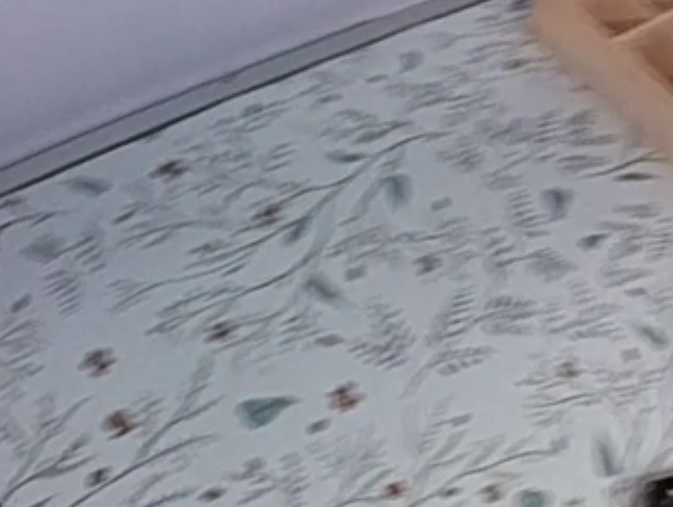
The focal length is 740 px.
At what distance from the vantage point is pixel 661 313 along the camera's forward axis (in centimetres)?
47.3

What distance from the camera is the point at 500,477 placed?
40.0 centimetres

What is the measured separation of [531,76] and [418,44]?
9.8cm

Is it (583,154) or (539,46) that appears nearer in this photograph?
(583,154)

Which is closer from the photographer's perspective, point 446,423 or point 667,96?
point 446,423

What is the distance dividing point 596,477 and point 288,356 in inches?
7.68

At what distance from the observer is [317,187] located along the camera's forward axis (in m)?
0.496

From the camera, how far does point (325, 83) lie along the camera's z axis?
552mm

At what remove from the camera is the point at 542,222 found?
503 mm

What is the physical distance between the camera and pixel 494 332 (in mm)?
451

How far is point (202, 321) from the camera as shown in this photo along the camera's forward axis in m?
0.431

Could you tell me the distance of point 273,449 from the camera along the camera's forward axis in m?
0.394

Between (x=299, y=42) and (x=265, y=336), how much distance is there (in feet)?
0.870

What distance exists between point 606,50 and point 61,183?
1.396ft

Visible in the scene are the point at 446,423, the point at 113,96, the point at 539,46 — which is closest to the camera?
the point at 446,423

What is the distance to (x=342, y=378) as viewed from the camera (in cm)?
42.4

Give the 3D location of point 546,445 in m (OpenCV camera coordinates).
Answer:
(0.122, 0.114, 0.413)

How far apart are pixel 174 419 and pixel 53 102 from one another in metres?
0.230

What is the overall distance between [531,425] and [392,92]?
27.3 cm

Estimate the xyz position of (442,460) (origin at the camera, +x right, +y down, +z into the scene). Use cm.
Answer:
(5.9, 11.7, 40.3)

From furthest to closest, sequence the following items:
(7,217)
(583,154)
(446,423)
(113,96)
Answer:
(583,154), (113,96), (7,217), (446,423)

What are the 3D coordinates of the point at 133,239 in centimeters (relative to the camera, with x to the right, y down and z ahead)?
(-12.9, -0.8, 45.6)

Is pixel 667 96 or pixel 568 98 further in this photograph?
pixel 568 98
